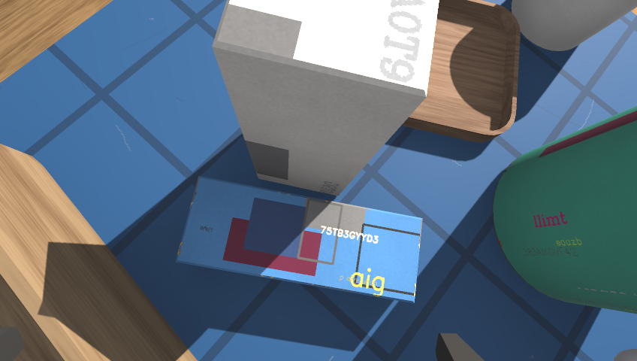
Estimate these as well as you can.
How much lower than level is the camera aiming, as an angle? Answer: 76 deg
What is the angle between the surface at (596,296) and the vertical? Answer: 0 deg
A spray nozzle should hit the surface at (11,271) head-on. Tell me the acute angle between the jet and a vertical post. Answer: 0 deg
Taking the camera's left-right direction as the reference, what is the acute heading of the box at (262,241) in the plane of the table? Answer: 10 deg
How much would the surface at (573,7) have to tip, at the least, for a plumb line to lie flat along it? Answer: 2 deg
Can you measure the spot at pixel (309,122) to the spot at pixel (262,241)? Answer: 6.3 cm
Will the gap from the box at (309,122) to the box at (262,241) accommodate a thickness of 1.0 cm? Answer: no
